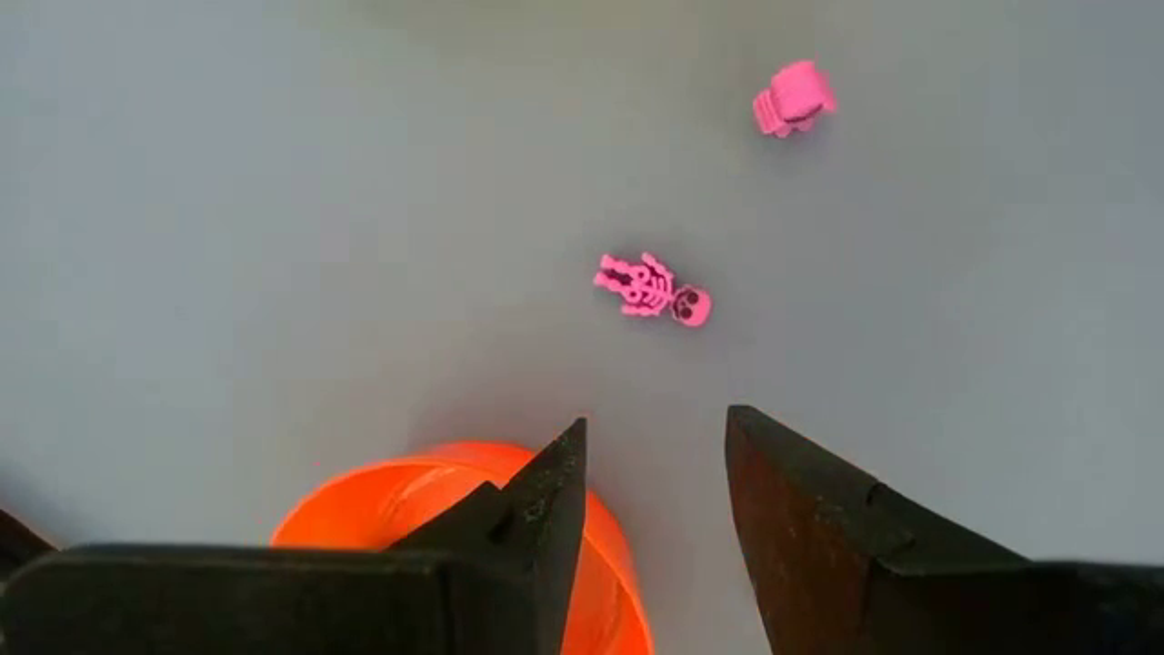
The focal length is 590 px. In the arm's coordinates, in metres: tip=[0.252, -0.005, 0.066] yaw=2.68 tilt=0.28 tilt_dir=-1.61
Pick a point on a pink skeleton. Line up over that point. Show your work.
Pink skeleton: pixel (641, 282)
Where the gripper would land: (648, 372)
Offset right in the image: about -0.002 m
Offset up in the image: about 0.028 m
Image right, in the arm's axes = (cos(yaw), sin(yaw)) = (cos(2.68), sin(2.68)) = (-0.895, 0.445)
Image up, in the arm's axes = (-sin(yaw), cos(yaw)) = (-0.445, -0.895)
Move = offset right * image right + offset up * image up = -0.002 * (-0.895, 0.445) + 0.028 * (-0.445, -0.895) = (-0.011, -0.026) m
Target = tip + move = (0.252, -0.005) + (-0.011, -0.026) = (0.241, -0.031) m
Distance to move = sqrt((-0.011)^2 + (-0.026)^2) = 0.028 m
Lined up already (within 0.02 m)? 0.028 >= 0.02, so no
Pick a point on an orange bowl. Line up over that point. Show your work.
Orange bowl: pixel (373, 503)
Where the gripper would land: (648, 372)
Offset right in the image: about -0.086 m
Offset up in the image: about -0.042 m
Image right, in the arm's axes = (cos(yaw), sin(yaw)) = (cos(2.68), sin(2.68)) = (-0.895, 0.445)
Image up, in the arm's axes = (-sin(yaw), cos(yaw)) = (-0.445, -0.895)
Move = offset right * image right + offset up * image up = -0.086 * (-0.895, 0.445) + (-0.042) * (-0.445, -0.895) = (0.096, -0.001) m
Target = tip + move = (0.252, -0.005) + (0.096, -0.001) = (0.348, -0.006) m
Distance to move = sqrt(0.096^2 + (-0.001)^2) = 0.096 m
Lined up already (within 0.02 m)? 0.096 >= 0.02, so no
